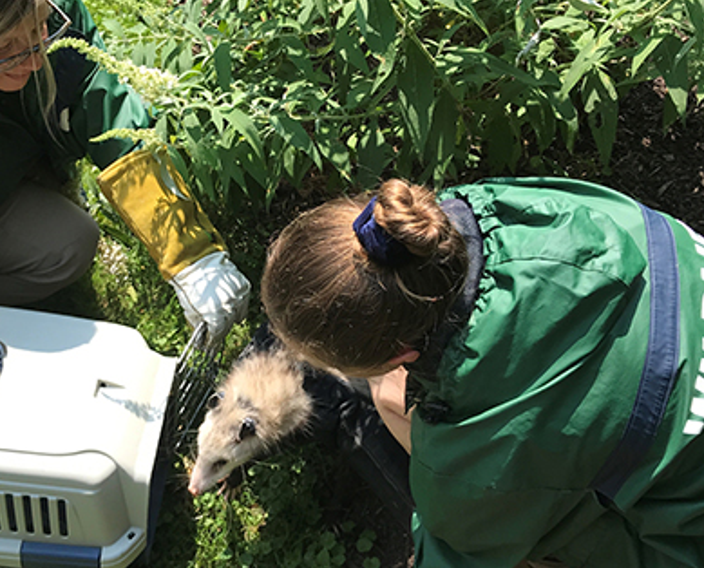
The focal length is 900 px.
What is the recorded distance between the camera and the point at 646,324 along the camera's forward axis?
1.96 m

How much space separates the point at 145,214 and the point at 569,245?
5.01ft

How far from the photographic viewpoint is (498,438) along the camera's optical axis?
1.98m

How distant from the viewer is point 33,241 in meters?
3.30

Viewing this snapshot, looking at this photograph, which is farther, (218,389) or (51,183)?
(51,183)

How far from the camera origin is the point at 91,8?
15.1ft

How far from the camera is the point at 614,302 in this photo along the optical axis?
1931mm

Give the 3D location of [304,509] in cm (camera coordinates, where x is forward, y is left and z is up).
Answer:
(304, 16, -76)

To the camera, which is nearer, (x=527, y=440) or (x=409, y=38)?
(x=527, y=440)

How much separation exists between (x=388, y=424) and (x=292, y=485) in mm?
662

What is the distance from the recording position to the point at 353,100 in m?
2.75

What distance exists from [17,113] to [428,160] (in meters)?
1.43

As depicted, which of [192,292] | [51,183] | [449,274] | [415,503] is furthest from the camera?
[51,183]

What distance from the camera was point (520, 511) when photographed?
213 cm

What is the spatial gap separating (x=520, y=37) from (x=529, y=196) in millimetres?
786

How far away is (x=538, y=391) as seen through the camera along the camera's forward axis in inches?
76.3

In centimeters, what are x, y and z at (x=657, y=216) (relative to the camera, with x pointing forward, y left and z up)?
(214, -71, 16)

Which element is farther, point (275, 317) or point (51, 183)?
point (51, 183)

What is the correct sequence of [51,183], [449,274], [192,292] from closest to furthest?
1. [449,274]
2. [192,292]
3. [51,183]

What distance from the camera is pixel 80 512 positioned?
2.45 metres

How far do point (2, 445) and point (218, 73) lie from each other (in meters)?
1.26

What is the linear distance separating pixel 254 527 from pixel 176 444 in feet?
1.30

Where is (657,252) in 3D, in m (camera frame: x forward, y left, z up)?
(2.03, -0.67, 0.07)
